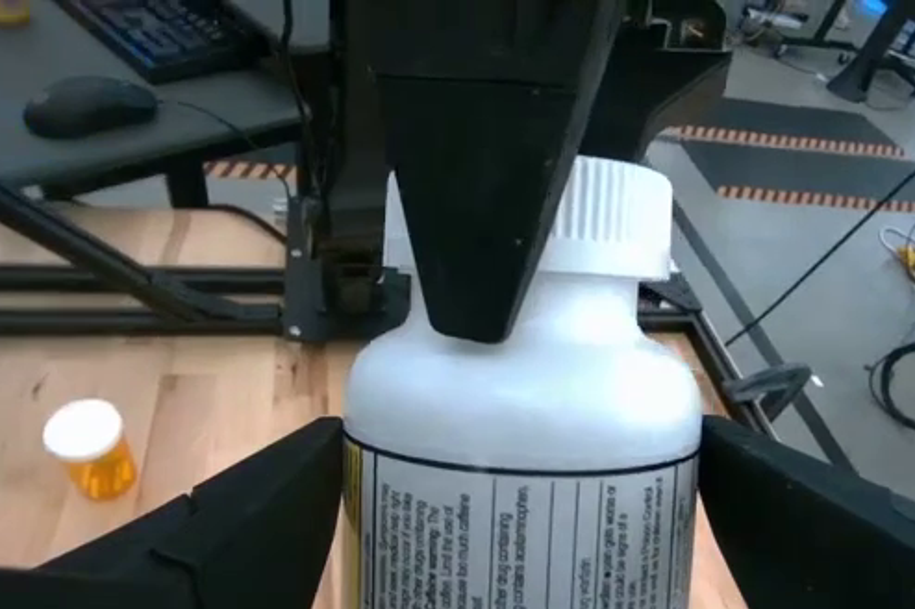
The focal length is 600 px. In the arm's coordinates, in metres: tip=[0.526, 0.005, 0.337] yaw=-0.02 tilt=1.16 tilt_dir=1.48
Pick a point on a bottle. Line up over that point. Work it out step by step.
Bottle: at (525, 437)
Going straight down, the gripper lands at: (525, 441)
Offset right in the image: about -0.006 m
Offset up in the image: about -0.014 m
Image right, in the arm's axes = (cos(yaw), sin(yaw)) = (cos(-0.02), sin(-0.02)) = (1.000, -0.020)
Image up, in the arm's axes = (-sin(yaw), cos(yaw)) = (0.020, 1.000)
Move = offset right * image right + offset up * image up = -0.006 * (1.000, -0.020) + (-0.014) * (0.020, 1.000) = (-0.006, -0.014) m
New position = tip + move = (0.526, 0.005) + (-0.006, -0.014) = (0.520, -0.009) m
Distance to move = sqrt((-0.006)^2 + (-0.014)^2) = 0.015 m
Lined up before moving (within 0.02 m)? 0.015 < 0.02, so yes
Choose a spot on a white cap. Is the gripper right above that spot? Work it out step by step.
White cap: at (86, 426)
Going straight down, the gripper lands at: (525, 441)
Offset right in the image: about -0.222 m
Offset up in the image: about 0.173 m
Image right, in the arm's axes = (cos(yaw), sin(yaw)) = (cos(-0.02), sin(-0.02)) = (1.000, -0.020)
Image up, in the arm's axes = (-sin(yaw), cos(yaw)) = (0.020, 1.000)
Move = offset right * image right + offset up * image up = -0.222 * (1.000, -0.020) + 0.173 * (0.020, 1.000) = (-0.219, 0.177) m
New position = tip + move = (0.526, 0.005) + (-0.219, 0.177) = (0.307, 0.182) m
Distance to move = sqrt((-0.219)^2 + 0.177^2) = 0.282 m
Lined up (within 0.02 m)? 0.282 >= 0.02, so no
